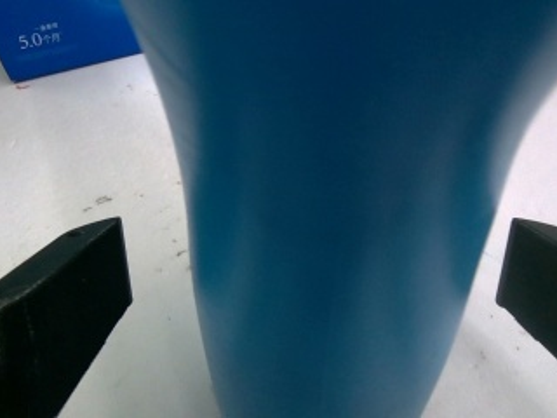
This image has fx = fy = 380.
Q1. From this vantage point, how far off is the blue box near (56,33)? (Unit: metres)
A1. 0.32 metres

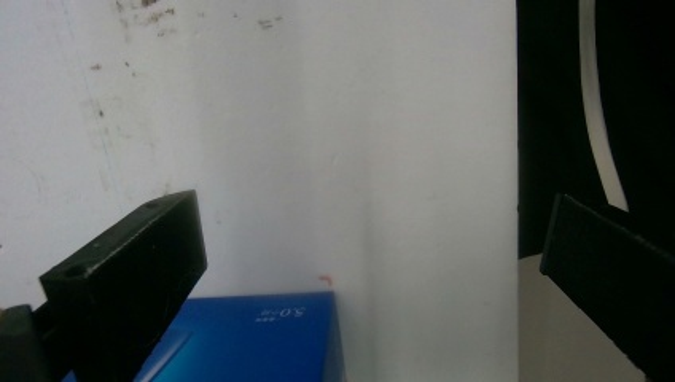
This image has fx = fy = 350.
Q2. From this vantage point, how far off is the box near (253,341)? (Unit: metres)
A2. 0.22 metres

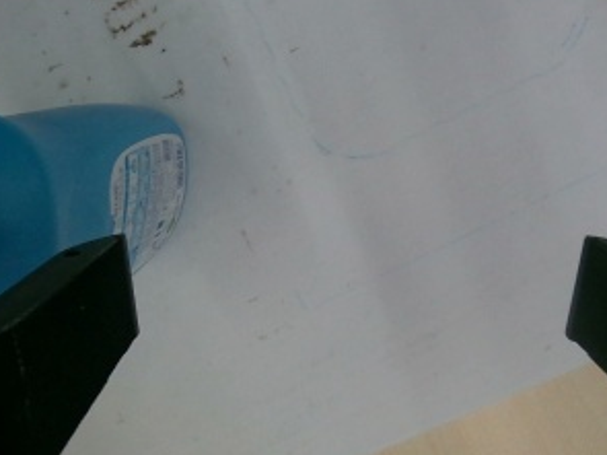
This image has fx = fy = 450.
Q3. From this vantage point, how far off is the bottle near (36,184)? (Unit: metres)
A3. 0.12 metres

